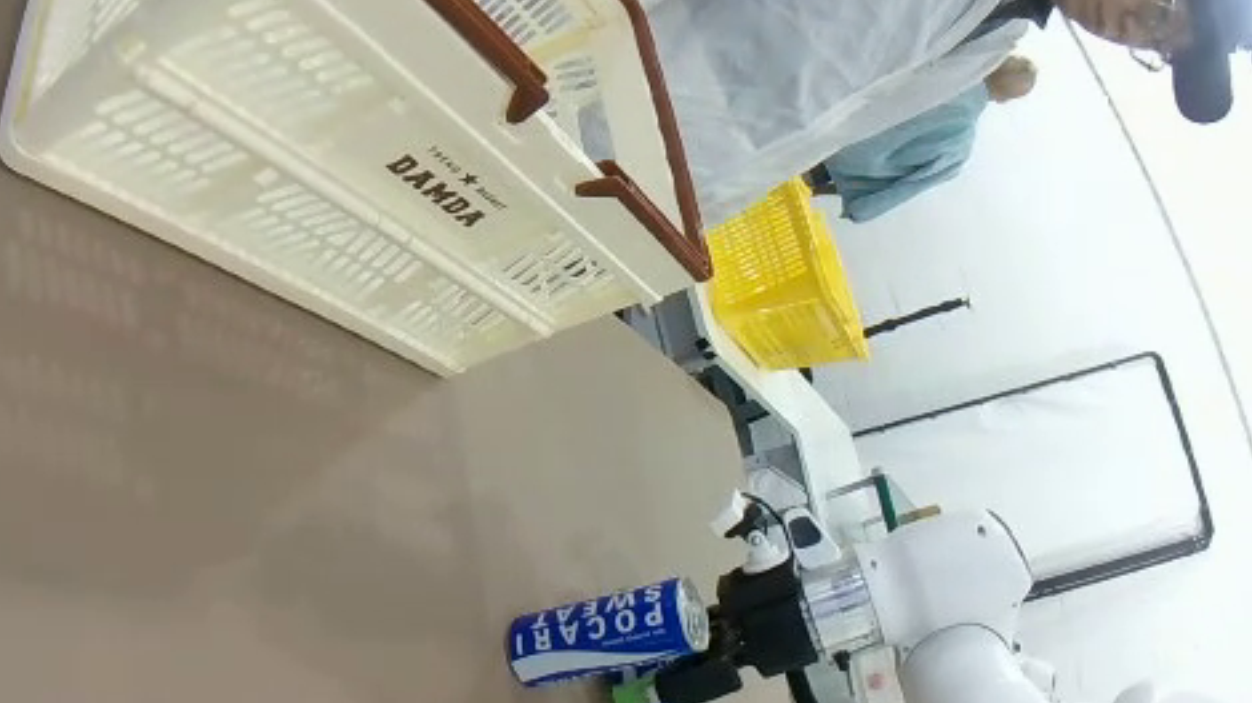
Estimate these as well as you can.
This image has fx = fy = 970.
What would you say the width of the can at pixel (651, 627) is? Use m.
0.050
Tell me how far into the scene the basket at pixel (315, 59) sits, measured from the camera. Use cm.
35.6
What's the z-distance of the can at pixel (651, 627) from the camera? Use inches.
24.2
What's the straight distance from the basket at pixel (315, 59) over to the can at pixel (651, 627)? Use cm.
40.0
